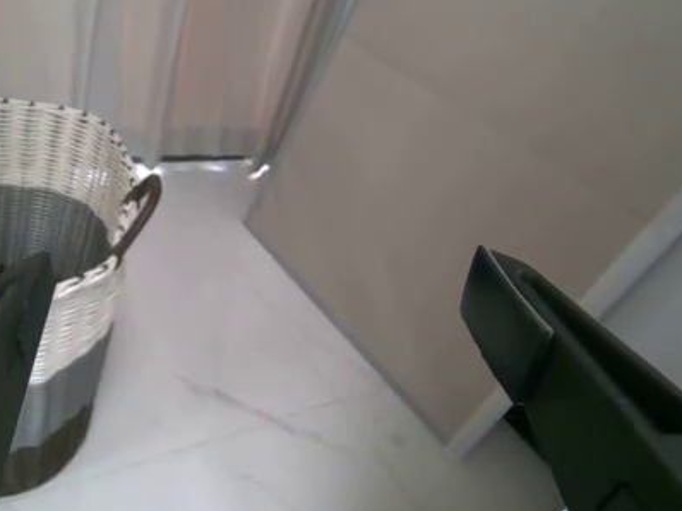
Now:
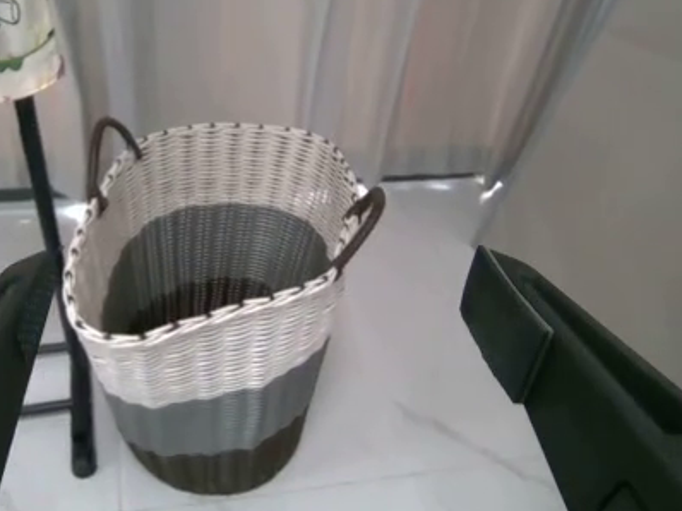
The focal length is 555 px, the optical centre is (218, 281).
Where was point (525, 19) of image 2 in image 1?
[282, 18]
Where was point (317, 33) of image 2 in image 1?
[91, 7]
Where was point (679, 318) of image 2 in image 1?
[401, 284]
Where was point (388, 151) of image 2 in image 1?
[165, 131]
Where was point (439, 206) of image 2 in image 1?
[214, 187]
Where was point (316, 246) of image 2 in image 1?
[96, 230]
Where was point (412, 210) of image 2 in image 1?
[189, 191]
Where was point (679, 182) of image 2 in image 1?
[399, 172]
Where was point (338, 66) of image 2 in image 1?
[113, 43]
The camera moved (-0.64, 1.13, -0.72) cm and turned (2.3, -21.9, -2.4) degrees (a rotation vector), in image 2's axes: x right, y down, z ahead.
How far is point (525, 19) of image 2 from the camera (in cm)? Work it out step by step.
In image 1: (282, 18)
Lens distortion: small
Without the rotation = (282, 18) rotated by (-2.3, 21.9, 2.4) degrees = (528, 20)
Disparity in x = 528 - 525 = 3 px, too small to triangulate
Estimated depth: about 143.5 cm
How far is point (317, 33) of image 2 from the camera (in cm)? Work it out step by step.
In image 1: (91, 7)
Lens distortion: small
Without the rotation = (91, 7) rotated by (-2.3, 21.9, 2.4) degrees = (317, 36)
Disparity in y = 36 - 33 = 3 px, too small to triangulate
Estimated depth: about 133.6 cm
